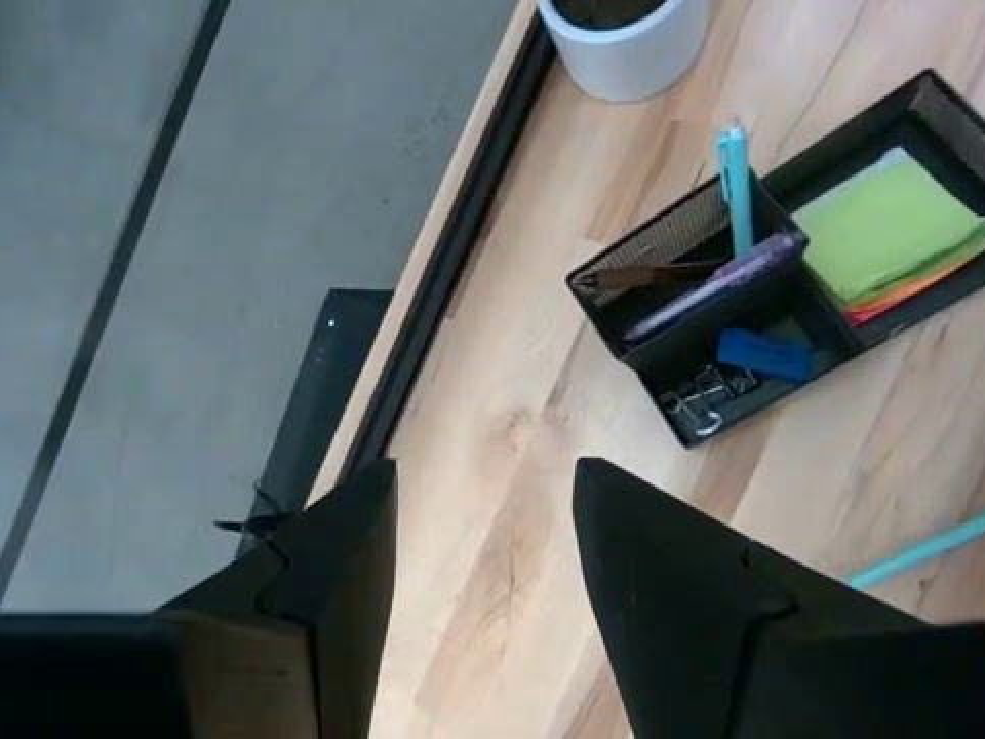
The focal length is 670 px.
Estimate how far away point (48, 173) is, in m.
2.085
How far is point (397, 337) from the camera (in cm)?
48.6
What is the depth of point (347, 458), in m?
0.493
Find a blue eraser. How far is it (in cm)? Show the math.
Location: (770, 354)
Opposite edges: (718, 344), (812, 365)
Span in pixels = √((812 - 718)² + (365 - 344)²) = 96 px
Real span ≈ 5.2 cm
Distance = focal length · real span / span in pixels = 670 · 5.2 / 96 = 36.3 cm
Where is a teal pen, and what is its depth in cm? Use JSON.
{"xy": [733, 185], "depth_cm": 31.8}
